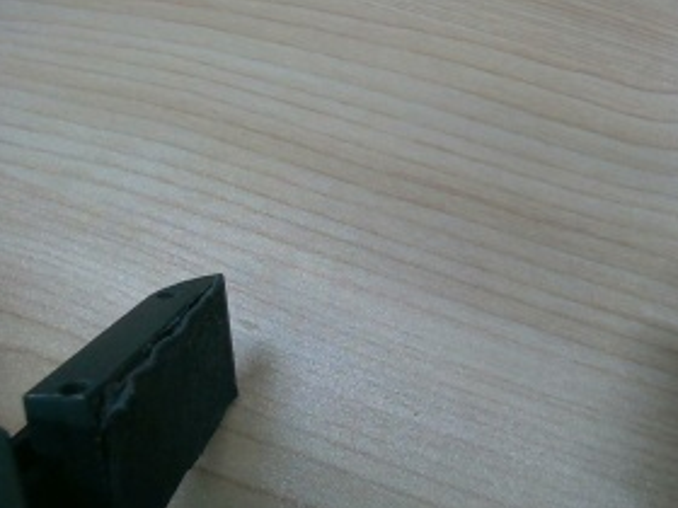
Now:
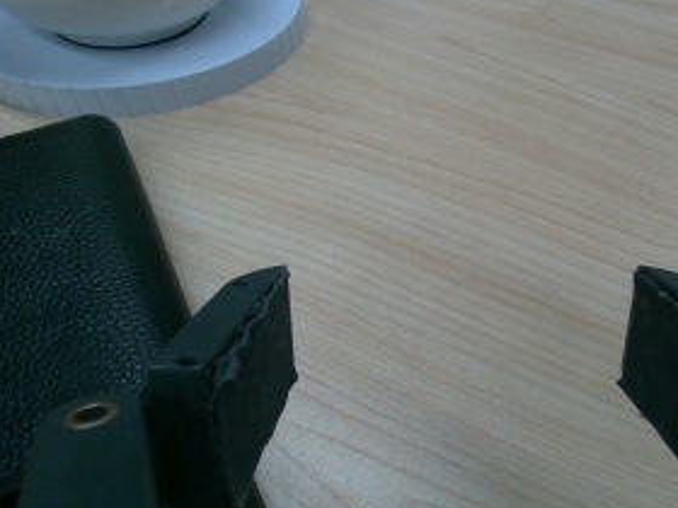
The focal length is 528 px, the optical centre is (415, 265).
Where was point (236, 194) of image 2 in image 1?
[18, 85]
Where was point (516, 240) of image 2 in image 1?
[435, 106]
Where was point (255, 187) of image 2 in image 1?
[48, 71]
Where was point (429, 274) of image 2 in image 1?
[303, 172]
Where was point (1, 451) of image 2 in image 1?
out of view
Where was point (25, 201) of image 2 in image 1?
out of view
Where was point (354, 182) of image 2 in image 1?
[196, 47]
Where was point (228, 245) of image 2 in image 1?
[2, 162]
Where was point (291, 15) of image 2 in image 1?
out of view
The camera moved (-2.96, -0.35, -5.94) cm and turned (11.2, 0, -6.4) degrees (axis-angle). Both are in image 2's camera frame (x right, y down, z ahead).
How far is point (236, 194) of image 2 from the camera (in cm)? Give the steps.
Same point in image 1: (18, 85)
Lens distortion: small
Corrected for the turn = (18, 85) rotated by (-11.2, 0, 6.4) degrees = (55, 154)
Parallax in x = 55 - 236 = -181 px
Pixels from centre = 55 - 415 = -360 px
Depth = (focal length * move right - pixels from centre * move ahead) / parallax = (528 * (-2.96) - (-360) * (-5.94)) / (-181) = (-1562.88 - 2138.4) / (-181) = -3701.28 / (-181) = 20.4 cm
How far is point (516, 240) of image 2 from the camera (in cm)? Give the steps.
Same point in image 1: (435, 106)
Lens distortion: small
Corrected for the turn = (435, 106) rotated by (-11.2, 0, 6.4) degrees = (446, 216)
Parallax in x = 446 - 516 = -70 px
Pixels from centre = 446 - 415 = 31 px
Depth = (focal length * move right - pixels from centre * move ahead) / parallax = (528 * (-2.96) - 31 * (-5.94)) / (-70) = (-1562.88 - (-184.14)) / (-70) = -1378.74 / (-70) = 19.7 cm
